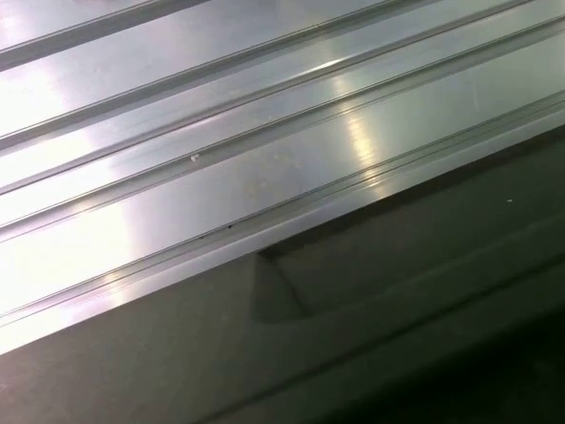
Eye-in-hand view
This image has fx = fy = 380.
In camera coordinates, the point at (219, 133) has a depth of 19.9 centimetres.
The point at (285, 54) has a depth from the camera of 20.1 centimetres.
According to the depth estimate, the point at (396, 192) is 20.8 centimetres from the camera.
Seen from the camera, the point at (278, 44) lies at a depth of 20.0 centimetres.
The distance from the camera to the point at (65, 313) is 19.3 centimetres.
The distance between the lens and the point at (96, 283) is 19.4 centimetres.
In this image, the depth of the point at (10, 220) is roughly 18.8 centimetres.
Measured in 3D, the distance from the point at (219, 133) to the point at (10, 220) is 11.3 centimetres.
